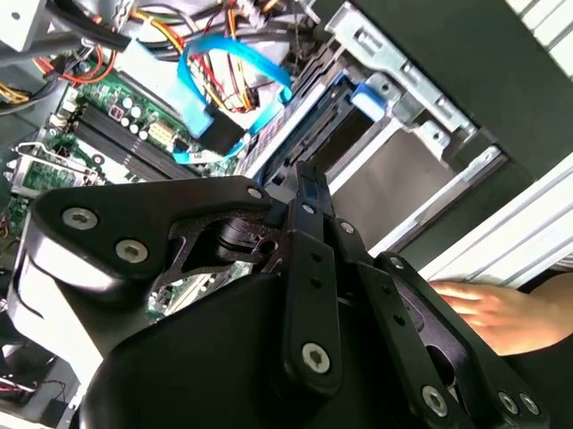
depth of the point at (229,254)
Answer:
approx. 110mm
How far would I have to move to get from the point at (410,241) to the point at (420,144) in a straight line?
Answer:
approx. 102mm
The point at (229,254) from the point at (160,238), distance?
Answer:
approx. 34mm
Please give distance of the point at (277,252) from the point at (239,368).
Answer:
approx. 41mm
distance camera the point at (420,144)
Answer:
approx. 257mm
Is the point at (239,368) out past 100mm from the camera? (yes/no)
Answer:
no
